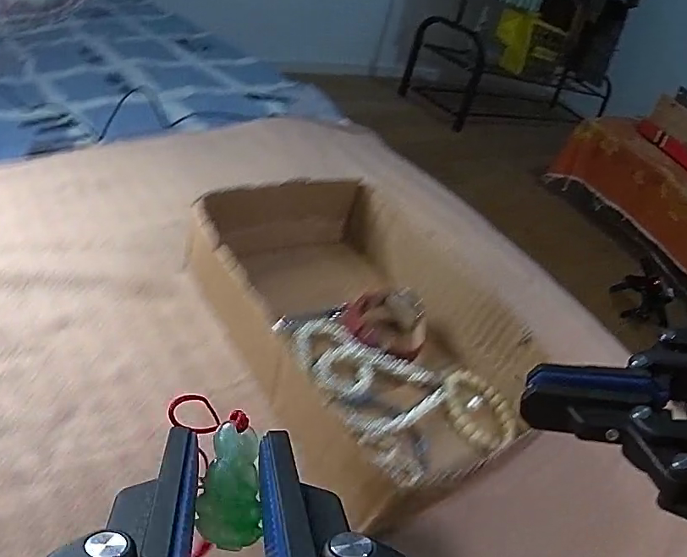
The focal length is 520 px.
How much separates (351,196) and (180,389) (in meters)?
0.239

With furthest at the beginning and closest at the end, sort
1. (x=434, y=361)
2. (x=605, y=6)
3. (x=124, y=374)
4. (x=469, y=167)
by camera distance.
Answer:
(x=605, y=6)
(x=469, y=167)
(x=434, y=361)
(x=124, y=374)

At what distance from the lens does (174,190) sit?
1.569ft

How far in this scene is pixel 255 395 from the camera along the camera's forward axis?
0.325 meters

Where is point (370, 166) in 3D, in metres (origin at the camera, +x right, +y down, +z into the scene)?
(0.037, -0.137, 0.636)

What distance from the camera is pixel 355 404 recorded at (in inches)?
13.11

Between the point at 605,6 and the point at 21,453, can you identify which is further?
the point at 605,6

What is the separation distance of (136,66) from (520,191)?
129.0 centimetres

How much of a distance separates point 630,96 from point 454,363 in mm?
3141

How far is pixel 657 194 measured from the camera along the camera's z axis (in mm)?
1481

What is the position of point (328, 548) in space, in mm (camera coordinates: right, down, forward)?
(-1, 45, 79)

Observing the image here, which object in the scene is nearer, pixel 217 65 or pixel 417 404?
pixel 417 404

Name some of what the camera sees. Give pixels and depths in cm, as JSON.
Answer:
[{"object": "orange-covered box", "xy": [655, 186], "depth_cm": 148.2}, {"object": "green jade pendant", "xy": [229, 492], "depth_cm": 11.0}]

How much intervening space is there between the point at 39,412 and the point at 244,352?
138 mm

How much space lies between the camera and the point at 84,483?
0.240 m

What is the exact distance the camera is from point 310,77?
2002 mm

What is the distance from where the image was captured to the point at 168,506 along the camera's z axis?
83 millimetres

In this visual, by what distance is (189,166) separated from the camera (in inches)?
20.38
